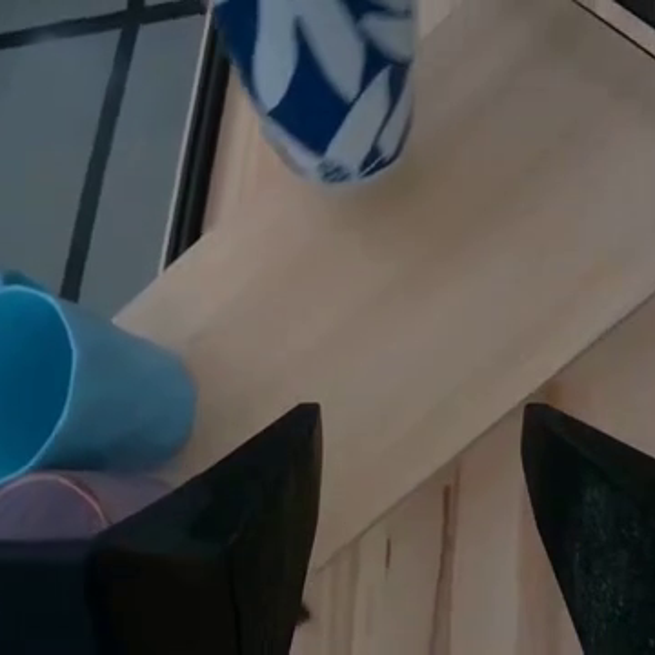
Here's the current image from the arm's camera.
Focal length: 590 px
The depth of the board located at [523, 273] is 0.290 metres.
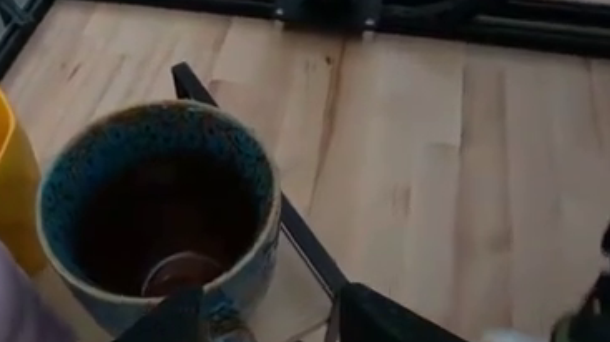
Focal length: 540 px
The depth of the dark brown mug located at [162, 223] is 0.273 metres.
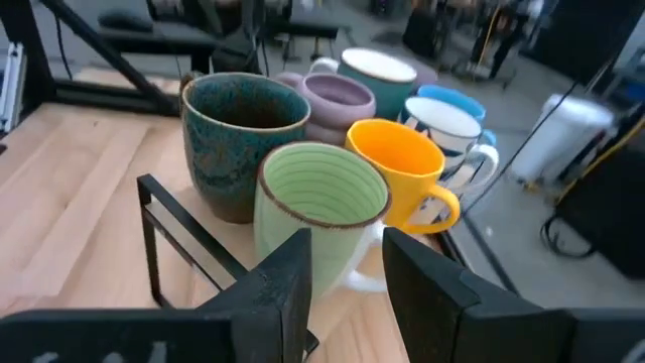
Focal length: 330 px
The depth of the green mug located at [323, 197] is 0.242 metres.
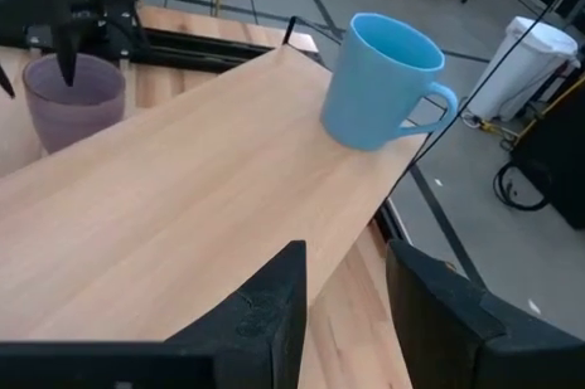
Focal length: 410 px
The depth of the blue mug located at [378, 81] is 0.328 metres.
